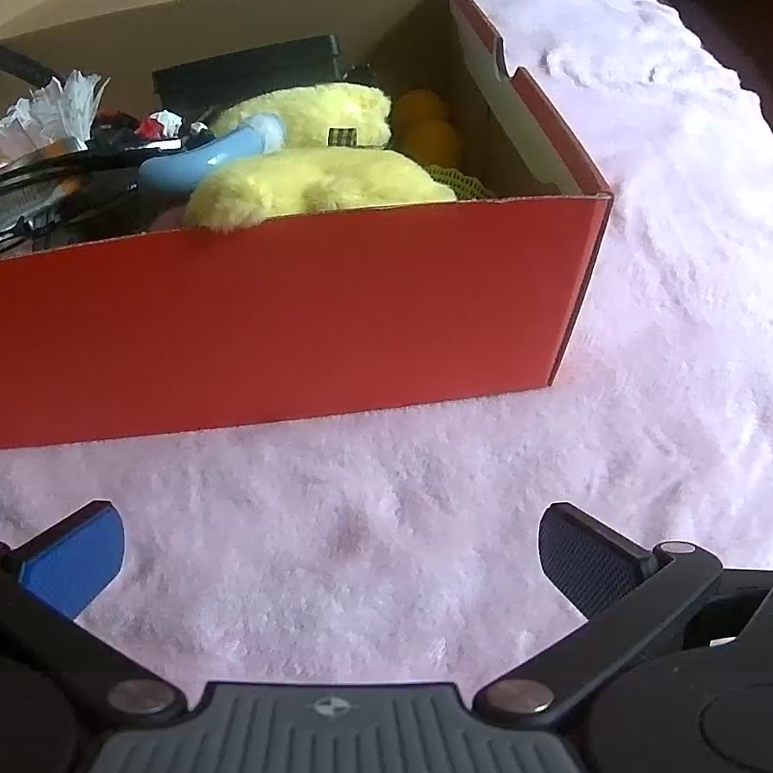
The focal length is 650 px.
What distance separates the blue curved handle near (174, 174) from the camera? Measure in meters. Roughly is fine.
About 0.25m
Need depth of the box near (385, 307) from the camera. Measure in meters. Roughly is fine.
About 0.25m
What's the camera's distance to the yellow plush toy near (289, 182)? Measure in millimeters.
About 217mm
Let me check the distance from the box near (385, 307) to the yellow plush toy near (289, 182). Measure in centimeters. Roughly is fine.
About 6cm
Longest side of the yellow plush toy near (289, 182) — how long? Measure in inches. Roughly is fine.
About 3in
